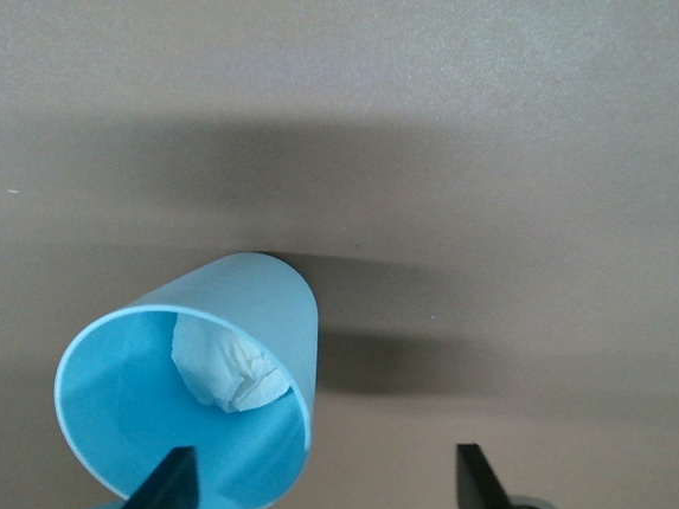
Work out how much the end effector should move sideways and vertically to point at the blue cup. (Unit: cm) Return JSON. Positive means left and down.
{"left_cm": 7.3, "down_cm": -1.6}
